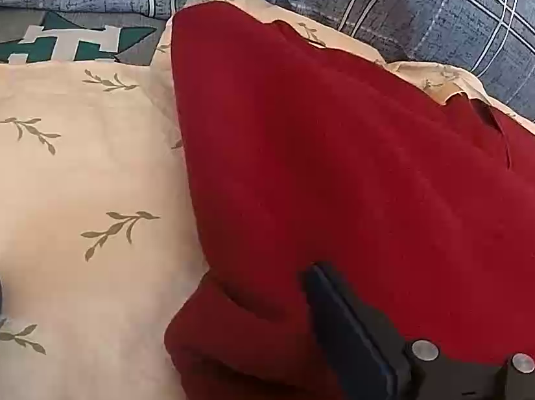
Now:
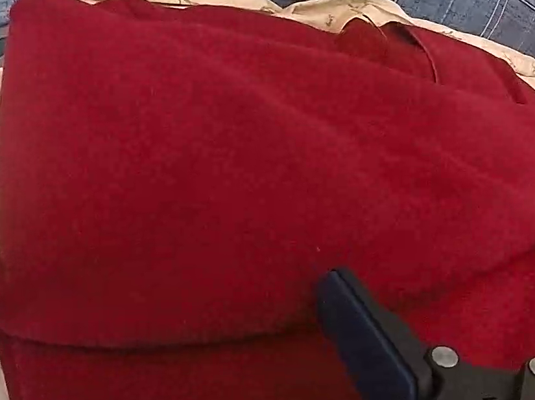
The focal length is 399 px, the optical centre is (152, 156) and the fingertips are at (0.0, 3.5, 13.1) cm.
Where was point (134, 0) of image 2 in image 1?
[287, 30]
